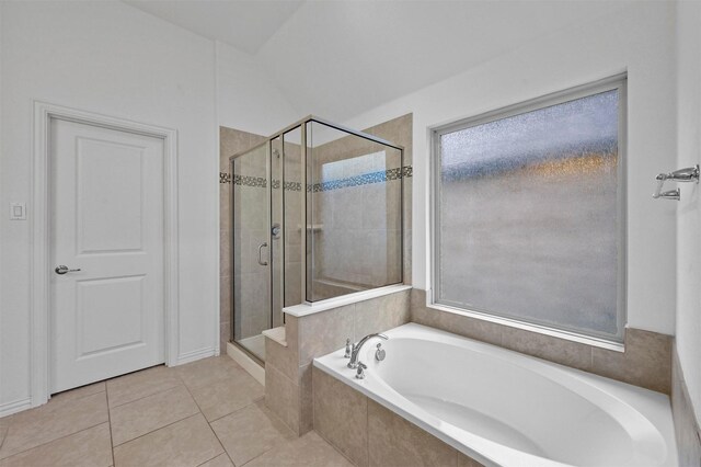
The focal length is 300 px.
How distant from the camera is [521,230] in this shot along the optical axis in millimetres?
1899

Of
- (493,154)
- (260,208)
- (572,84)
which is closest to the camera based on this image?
(572,84)

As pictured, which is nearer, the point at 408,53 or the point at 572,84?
the point at 572,84

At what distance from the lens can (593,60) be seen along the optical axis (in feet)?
5.14

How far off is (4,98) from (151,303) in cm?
163

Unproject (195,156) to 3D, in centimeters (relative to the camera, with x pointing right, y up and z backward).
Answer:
(-137, 68, -269)

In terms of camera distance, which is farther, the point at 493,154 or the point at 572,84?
the point at 493,154

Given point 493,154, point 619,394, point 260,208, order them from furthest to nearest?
point 260,208
point 493,154
point 619,394

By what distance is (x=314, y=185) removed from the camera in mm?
1945

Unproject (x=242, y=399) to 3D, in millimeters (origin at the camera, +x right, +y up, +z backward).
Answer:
(-732, -1127, -2068)

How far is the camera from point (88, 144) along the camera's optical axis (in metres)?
2.24

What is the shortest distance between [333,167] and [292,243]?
60 cm

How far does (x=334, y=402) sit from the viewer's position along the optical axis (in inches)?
62.9

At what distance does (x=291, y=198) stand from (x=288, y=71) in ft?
5.34

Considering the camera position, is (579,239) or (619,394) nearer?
(619,394)

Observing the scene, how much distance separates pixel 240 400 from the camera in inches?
80.9

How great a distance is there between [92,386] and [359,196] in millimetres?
2421

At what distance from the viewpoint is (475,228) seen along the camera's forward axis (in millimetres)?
2123

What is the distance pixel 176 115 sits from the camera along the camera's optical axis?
2.59 m

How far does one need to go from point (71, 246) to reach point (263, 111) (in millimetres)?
1958

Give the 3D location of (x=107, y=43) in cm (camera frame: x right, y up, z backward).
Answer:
(-181, 142, -228)

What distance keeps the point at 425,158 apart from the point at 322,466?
79.5 inches

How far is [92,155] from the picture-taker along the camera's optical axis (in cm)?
226
